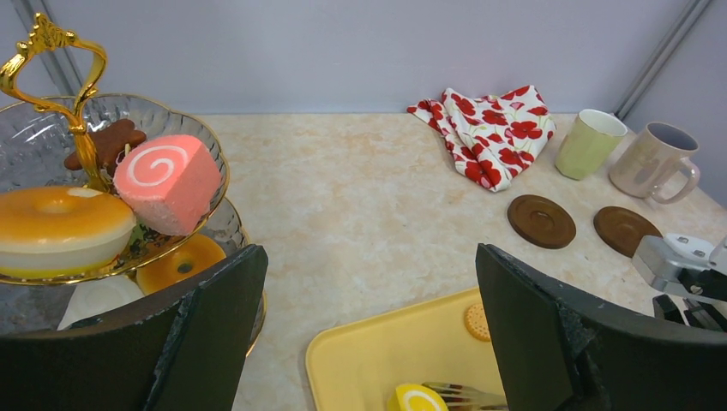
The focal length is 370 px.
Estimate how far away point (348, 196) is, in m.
0.590
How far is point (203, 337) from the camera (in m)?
0.092
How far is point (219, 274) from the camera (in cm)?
10.6
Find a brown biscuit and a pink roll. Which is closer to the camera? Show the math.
Brown biscuit: at (119, 134), depth ≈ 24.9 cm
Pink roll: at (167, 177), depth ≈ 21.4 cm
Comparison: 21.4 < 24.9
Closer to the camera: pink roll
